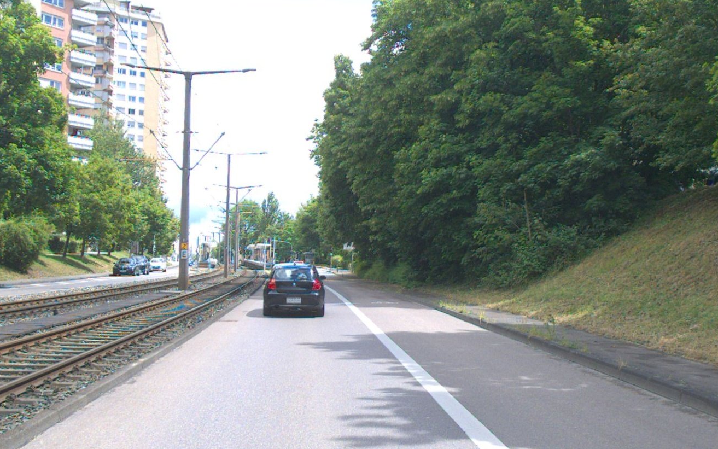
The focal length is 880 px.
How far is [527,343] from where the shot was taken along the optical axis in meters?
17.2

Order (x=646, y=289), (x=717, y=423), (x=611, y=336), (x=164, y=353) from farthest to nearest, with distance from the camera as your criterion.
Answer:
1. (x=646, y=289)
2. (x=611, y=336)
3. (x=164, y=353)
4. (x=717, y=423)

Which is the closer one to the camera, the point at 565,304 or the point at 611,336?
the point at 611,336

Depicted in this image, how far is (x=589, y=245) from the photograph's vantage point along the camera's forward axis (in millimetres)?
30983

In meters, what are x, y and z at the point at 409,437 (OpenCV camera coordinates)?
(0.45, 1.81, 7.83)

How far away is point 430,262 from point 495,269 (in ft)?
47.0

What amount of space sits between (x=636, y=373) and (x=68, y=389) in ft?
23.8

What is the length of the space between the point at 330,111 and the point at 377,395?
159 feet

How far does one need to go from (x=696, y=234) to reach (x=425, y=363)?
13.4 metres

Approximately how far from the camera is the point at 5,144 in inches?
1556

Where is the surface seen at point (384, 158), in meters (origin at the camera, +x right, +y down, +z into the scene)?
(1.32, -3.24, 46.02)

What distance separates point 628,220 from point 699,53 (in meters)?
6.91

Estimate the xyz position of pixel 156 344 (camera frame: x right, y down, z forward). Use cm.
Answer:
(-366, 206, 1583)

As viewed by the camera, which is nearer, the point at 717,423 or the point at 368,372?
the point at 717,423

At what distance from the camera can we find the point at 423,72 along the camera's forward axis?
4056cm

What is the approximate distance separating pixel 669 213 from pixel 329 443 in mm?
24736

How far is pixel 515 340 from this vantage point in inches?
707

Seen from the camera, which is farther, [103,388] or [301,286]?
[301,286]

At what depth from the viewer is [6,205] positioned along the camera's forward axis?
45370mm

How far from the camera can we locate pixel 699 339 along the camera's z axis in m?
14.4

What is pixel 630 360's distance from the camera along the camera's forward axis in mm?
12588

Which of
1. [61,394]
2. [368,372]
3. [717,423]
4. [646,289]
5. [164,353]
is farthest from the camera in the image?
[646,289]

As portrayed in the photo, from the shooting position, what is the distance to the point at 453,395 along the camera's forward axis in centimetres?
1028
